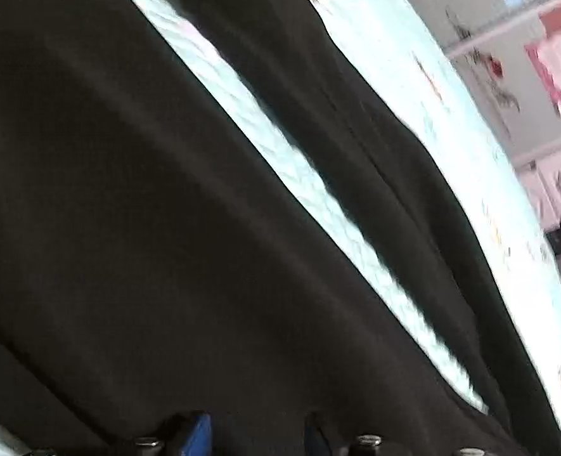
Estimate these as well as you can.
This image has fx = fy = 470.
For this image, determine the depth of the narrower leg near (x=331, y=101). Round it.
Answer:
39 cm
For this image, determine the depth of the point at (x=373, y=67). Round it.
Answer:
59 cm
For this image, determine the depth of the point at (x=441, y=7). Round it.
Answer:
220 cm
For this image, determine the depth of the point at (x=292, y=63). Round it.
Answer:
34 cm
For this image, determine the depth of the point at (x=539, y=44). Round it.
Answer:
209 cm
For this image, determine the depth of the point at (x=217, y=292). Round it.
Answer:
18 cm
